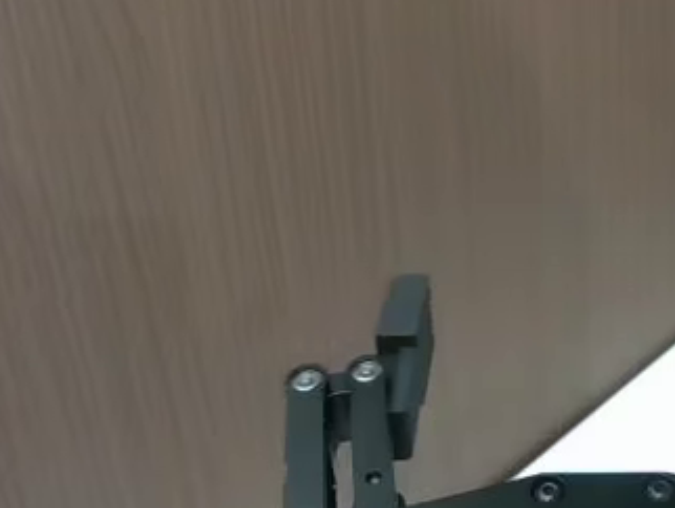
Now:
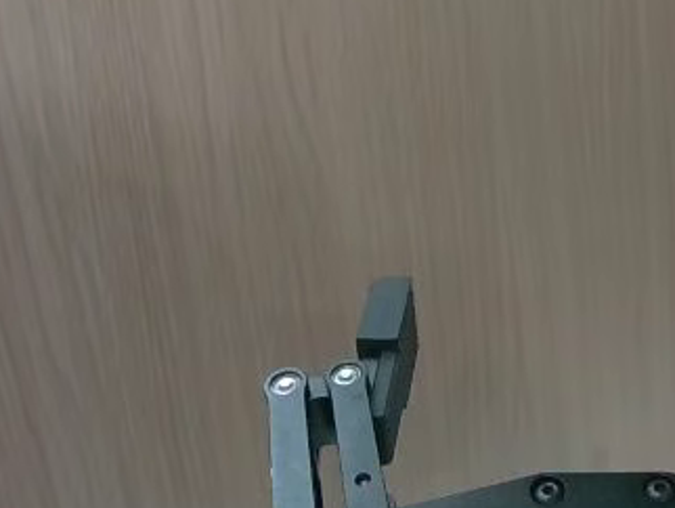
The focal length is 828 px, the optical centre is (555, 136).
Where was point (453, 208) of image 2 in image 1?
[312, 99]
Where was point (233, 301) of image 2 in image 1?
[12, 226]
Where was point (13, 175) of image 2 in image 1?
out of view
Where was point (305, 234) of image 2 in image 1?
[112, 132]
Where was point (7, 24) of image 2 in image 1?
out of view
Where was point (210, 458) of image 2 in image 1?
out of view
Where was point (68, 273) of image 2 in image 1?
out of view
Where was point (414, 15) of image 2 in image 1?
out of view
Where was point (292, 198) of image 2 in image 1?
[91, 84]
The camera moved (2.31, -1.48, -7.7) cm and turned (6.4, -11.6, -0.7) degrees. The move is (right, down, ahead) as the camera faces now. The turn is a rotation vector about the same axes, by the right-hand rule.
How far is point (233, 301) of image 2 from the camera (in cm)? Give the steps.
Match in image 1: (12, 226)
Lens distortion: too large to triangulate
Depth by eye: about 36.6 cm
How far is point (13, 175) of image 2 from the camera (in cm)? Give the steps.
Match in image 1: out of view, so can't triangulate
Depth by eye: about 30.8 cm
